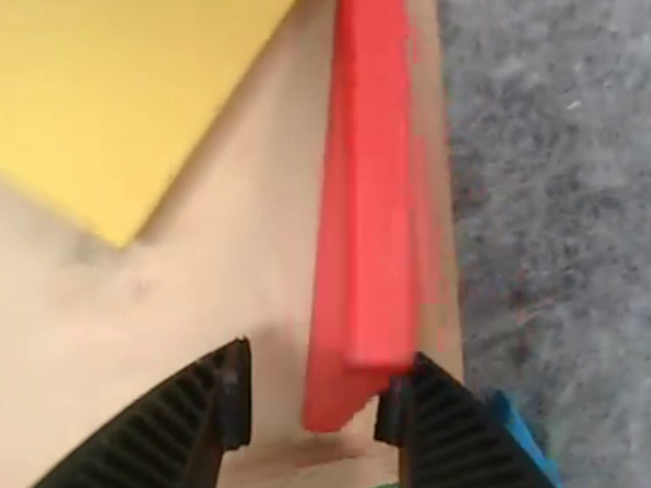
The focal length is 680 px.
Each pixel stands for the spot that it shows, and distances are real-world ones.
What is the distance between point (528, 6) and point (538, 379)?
0.09 m

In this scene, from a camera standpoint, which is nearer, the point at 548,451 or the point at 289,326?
the point at 289,326

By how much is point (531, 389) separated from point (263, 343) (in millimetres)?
68

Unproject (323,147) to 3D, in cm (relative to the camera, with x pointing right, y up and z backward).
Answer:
(0.0, 1.9, -13.3)

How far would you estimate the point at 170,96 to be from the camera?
118mm

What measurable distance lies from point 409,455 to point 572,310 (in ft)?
0.27

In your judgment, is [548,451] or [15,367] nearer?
[15,367]

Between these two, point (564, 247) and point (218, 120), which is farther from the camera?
point (564, 247)

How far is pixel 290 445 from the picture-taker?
0.494ft

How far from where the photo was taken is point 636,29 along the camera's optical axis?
0.468 feet

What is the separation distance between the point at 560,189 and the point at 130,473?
0.11 meters

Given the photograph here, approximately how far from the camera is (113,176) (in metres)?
0.12

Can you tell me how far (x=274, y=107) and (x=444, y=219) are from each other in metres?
0.04

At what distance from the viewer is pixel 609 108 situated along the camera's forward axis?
0.483 feet

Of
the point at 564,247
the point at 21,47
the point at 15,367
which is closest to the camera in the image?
the point at 21,47

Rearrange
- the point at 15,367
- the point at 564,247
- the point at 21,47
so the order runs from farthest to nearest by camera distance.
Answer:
the point at 564,247
the point at 15,367
the point at 21,47

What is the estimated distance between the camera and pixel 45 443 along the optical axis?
5.47 inches

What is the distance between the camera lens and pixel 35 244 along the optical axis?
0.414ft

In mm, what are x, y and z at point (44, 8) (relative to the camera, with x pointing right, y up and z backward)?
(-46, 38, -109)

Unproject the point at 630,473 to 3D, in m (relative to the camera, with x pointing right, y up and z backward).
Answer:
(0.080, -0.060, -0.184)

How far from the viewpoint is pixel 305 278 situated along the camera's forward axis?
0.462ft

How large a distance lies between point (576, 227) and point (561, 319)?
2.2 cm

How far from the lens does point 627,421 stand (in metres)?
0.18
